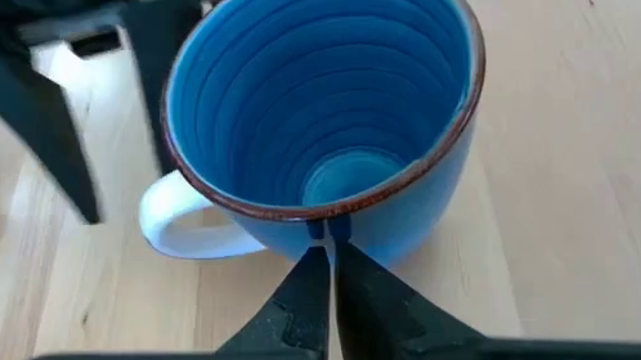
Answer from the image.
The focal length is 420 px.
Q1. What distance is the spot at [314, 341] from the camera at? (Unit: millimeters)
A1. 60 mm

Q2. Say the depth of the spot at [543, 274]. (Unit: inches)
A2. 6.8 in

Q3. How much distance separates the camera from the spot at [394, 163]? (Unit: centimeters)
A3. 17.7 cm

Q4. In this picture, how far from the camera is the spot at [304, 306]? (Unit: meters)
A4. 0.072 m

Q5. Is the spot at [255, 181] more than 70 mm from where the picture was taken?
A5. Yes

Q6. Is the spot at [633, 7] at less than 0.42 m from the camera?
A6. Yes

